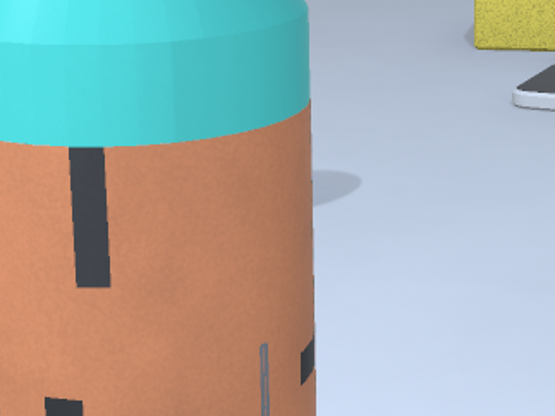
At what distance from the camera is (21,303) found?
0.268 m

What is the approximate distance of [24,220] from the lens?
0.865 ft

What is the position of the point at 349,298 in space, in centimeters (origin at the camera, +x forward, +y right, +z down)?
(47.9, 2.2, 2.7)

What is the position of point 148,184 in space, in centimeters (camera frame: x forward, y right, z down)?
(25.9, -2.1, -0.4)

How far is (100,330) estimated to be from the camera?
0.871ft

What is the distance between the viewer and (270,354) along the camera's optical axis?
0.914 ft

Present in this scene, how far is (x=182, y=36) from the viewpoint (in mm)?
254

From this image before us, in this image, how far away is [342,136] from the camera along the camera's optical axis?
670 mm

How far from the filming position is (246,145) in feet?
0.869

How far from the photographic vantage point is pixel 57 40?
0.829 feet

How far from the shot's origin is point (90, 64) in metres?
0.253
